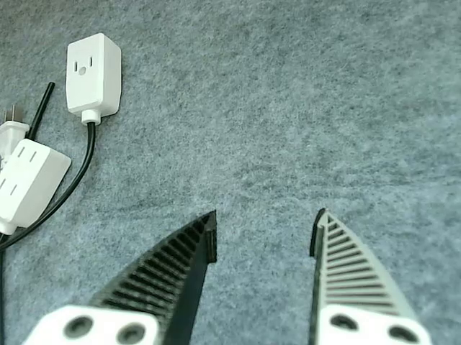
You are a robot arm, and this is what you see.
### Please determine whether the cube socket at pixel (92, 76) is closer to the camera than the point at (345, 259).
no

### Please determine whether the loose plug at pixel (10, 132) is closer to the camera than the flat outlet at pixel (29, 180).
no

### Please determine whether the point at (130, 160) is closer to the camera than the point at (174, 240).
no

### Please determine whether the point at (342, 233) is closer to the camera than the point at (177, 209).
yes

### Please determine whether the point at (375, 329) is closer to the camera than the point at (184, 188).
yes

